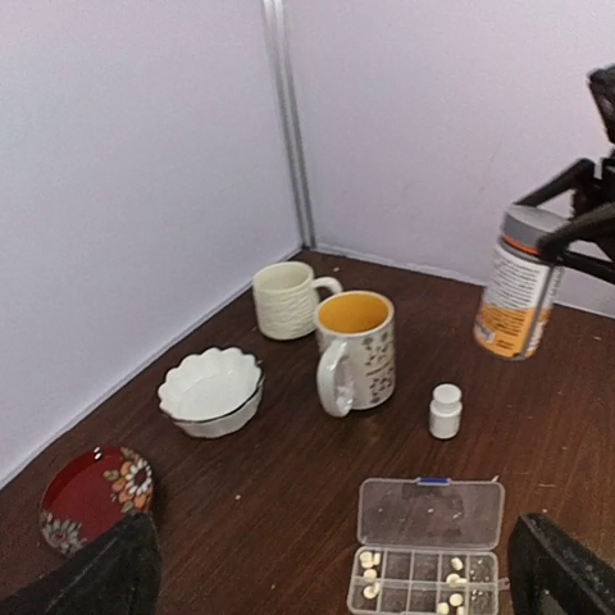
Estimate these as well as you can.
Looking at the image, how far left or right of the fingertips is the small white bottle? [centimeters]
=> 11.6 to the right
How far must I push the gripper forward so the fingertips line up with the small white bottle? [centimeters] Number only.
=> 29.9
